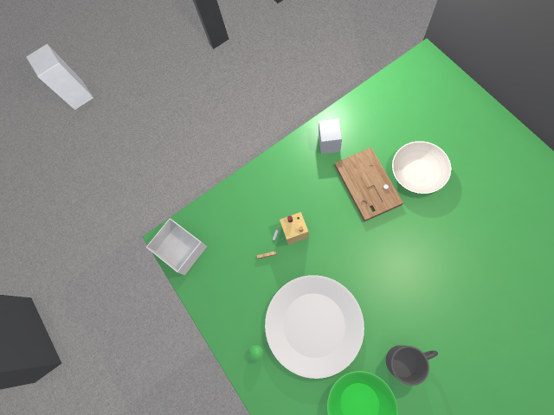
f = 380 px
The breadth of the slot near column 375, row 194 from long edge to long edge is 2 cm.
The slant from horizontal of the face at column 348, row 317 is 25 degrees.
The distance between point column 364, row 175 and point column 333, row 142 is 14 cm.
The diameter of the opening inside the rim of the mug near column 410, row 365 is 8 cm.
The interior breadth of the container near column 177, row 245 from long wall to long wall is 10 cm.
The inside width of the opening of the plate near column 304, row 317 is 26 cm.
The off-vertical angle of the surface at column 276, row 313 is 64 degrees.
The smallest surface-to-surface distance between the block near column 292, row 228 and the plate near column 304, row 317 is 10 cm.
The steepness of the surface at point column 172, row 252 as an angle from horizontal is 0 degrees.
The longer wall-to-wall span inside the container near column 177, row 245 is 12 cm.
